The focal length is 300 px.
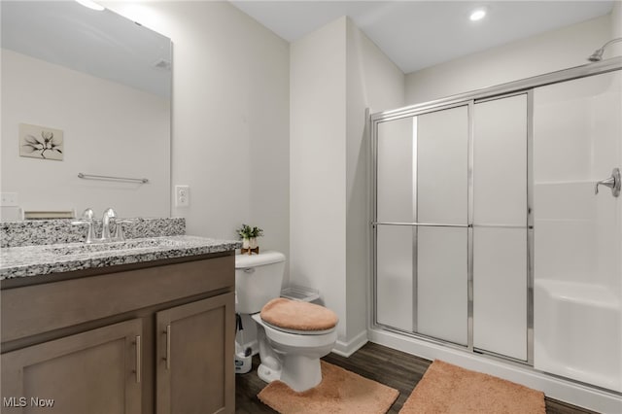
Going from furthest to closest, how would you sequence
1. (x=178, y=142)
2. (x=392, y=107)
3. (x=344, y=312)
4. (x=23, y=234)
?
(x=392, y=107)
(x=344, y=312)
(x=178, y=142)
(x=23, y=234)

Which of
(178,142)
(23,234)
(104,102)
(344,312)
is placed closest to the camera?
(23,234)

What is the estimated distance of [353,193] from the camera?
2.27m

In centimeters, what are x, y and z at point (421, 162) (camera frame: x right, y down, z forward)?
(84, -33, 224)

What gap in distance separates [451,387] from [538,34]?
2.83 m

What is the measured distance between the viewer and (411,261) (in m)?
2.29

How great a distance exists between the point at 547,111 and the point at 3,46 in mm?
2731

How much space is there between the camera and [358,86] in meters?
2.34

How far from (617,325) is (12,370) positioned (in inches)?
101

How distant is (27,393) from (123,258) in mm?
415

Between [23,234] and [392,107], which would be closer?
[23,234]

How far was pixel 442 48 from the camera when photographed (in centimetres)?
270

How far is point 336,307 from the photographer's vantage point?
7.27 feet

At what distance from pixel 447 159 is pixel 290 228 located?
133 centimetres

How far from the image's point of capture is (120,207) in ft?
5.00

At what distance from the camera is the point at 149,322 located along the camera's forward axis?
107cm

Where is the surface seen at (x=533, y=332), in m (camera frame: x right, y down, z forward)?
(1.34, 0.76, 1.79)

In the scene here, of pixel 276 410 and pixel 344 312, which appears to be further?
pixel 344 312

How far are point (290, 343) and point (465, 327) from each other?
1.26 m

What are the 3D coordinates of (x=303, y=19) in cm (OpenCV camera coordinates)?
(-5, -141, 223)

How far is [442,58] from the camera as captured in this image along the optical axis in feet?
9.52

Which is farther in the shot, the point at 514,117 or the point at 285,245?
the point at 285,245

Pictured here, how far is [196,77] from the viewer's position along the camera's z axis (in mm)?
1842
